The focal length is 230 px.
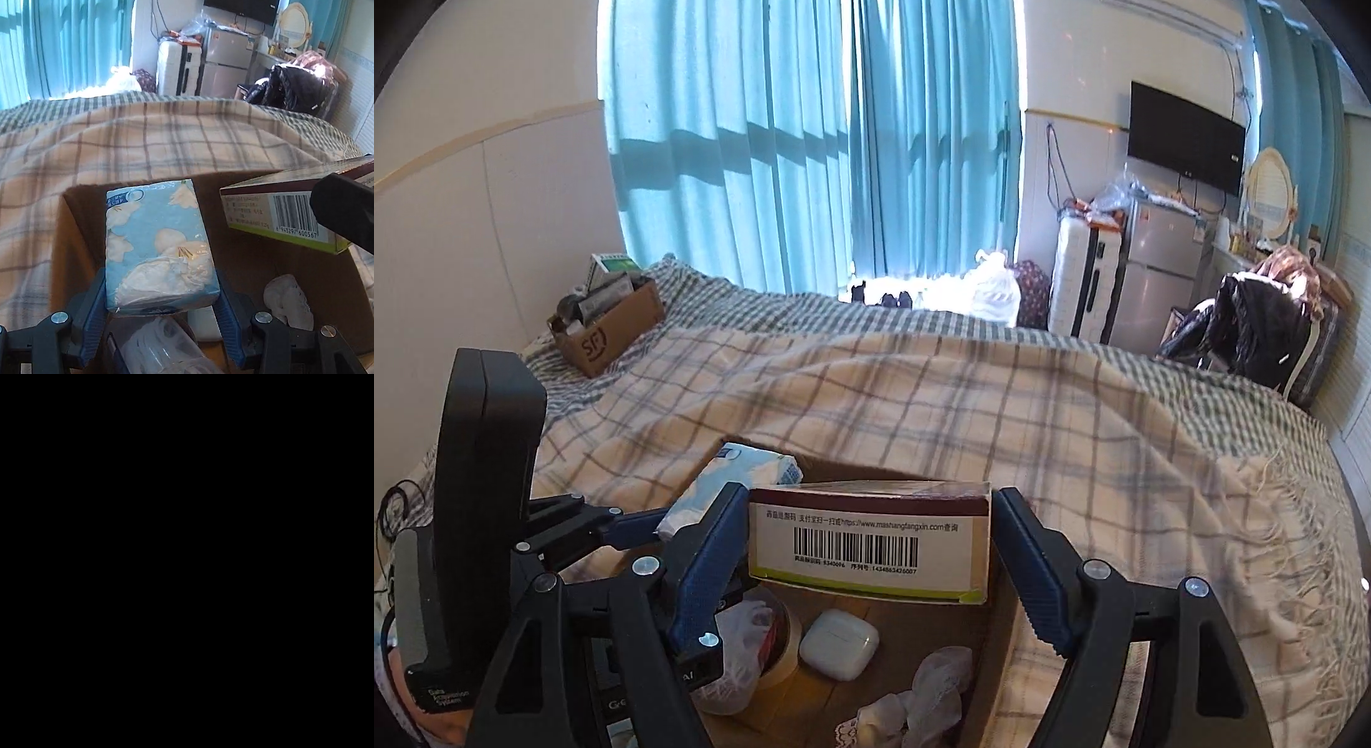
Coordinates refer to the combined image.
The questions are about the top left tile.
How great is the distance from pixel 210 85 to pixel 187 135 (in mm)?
1824

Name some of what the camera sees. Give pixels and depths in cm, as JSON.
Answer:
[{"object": "open cardboard box", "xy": [64, 243], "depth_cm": 13.7}, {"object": "blue tissue pack", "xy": [160, 243], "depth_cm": 10.3}]

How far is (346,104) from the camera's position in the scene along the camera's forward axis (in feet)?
7.547

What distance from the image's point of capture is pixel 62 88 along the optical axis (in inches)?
80.27

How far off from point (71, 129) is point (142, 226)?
0.320 meters

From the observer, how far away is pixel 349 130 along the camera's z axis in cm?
233.8

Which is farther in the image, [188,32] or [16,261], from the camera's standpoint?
[188,32]

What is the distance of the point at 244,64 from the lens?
6.243 feet

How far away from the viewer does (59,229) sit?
13.5 centimetres

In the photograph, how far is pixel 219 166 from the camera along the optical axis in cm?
35.1

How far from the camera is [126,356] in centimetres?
10.8

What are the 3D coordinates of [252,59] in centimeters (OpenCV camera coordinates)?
(69.7, -131.2, 205.1)

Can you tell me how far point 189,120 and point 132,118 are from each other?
0.108 m

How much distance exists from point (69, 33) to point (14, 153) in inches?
85.73

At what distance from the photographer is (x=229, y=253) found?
0.254 meters

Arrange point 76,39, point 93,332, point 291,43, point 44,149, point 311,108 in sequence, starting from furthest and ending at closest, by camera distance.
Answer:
point 291,43 → point 76,39 → point 311,108 → point 44,149 → point 93,332

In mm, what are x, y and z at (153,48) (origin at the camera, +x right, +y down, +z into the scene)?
(-288, -1391, 2008)

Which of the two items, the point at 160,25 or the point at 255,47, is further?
the point at 255,47
